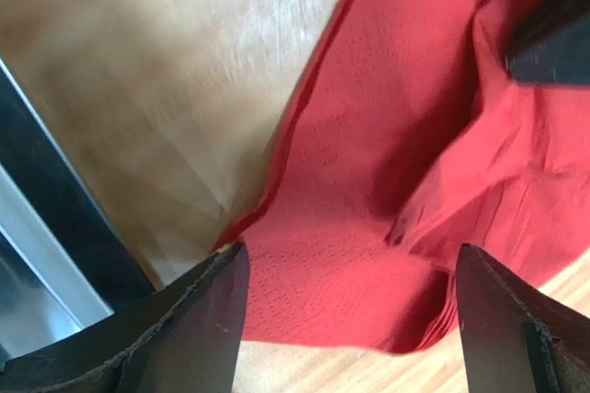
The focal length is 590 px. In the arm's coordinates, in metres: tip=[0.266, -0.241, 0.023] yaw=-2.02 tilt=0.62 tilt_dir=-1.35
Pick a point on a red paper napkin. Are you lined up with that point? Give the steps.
Red paper napkin: at (435, 158)
Spot straight below the gripper: (324, 230)
Error right in the picture ≈ 0.032 m
Error up in the picture ≈ 0.017 m
Picture right, in the arm's axes = (cos(yaw), sin(yaw)) = (cos(-2.02), sin(-2.02)) = (-0.434, -0.901)
Picture up, in the arm's axes = (-sin(yaw), cos(yaw)) = (0.901, -0.434)
Move = error right × picture right + error up × picture up = 0.032 × (-0.434, -0.901) + 0.017 × (0.901, -0.434) = (0.001, -0.036) m
New position = tip + move = (0.266, -0.241) + (0.001, -0.036) = (0.267, -0.277) m
Length of the move = √(0.001² + (-0.036)²) = 0.036 m
Lined up (within 0.02 m)? 0.036 ≥ 0.02, so no
